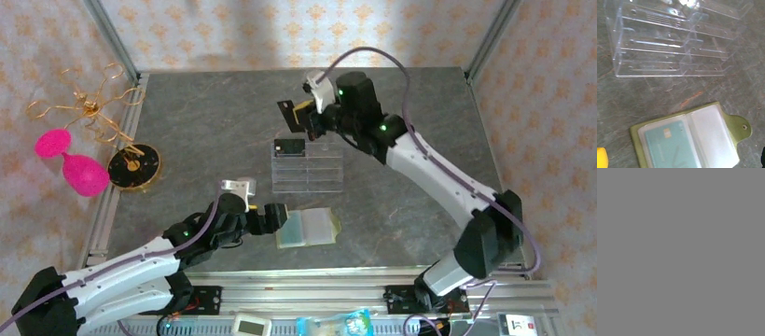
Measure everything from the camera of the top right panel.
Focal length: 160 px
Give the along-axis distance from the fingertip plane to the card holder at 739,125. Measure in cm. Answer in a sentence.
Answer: In the gripper's forward direction, the gap from the tips to the card holder at 739,125 measures 15.4 cm.
